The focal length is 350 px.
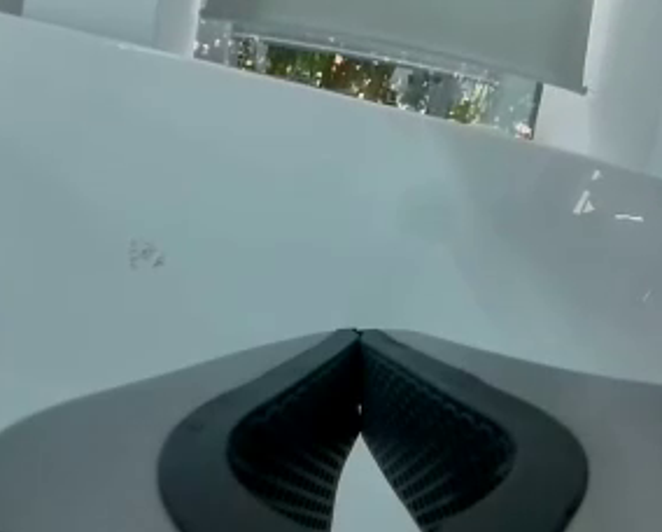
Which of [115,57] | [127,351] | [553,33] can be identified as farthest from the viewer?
[553,33]

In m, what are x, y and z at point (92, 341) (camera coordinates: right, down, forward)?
(-0.269, 0.099, 0.377)

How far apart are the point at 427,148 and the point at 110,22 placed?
388mm

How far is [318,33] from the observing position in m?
0.464

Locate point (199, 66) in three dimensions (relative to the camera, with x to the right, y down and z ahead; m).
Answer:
(-0.122, -0.172, 0.271)

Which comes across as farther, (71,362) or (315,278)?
(71,362)

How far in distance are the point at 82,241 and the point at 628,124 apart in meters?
0.838

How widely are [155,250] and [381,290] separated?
0.730 feet

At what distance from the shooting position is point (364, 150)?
29.8 cm

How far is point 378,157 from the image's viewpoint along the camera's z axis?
0.300 metres

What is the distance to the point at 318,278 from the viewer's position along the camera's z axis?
0.341m

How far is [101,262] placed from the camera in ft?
1.121

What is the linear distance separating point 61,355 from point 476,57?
751 mm

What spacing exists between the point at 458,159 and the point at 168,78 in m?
0.279

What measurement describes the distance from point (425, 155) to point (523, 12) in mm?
454

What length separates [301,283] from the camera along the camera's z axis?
0.343 m

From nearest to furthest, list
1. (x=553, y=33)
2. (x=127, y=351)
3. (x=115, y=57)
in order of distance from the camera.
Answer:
(x=115, y=57)
(x=127, y=351)
(x=553, y=33)

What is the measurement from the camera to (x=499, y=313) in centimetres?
34.3

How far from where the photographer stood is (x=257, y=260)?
0.336 metres

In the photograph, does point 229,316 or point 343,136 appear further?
point 229,316

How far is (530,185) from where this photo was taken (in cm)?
29.6

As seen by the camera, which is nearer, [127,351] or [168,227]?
[168,227]

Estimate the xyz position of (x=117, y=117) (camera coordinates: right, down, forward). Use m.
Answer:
(-0.208, -0.130, 0.290)
